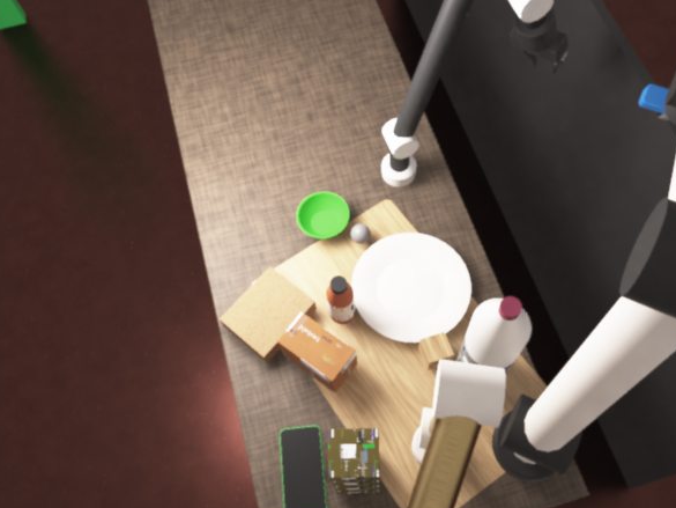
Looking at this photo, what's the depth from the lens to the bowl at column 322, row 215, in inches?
52.5

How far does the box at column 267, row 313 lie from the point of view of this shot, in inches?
47.6

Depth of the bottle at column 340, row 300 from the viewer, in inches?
44.8

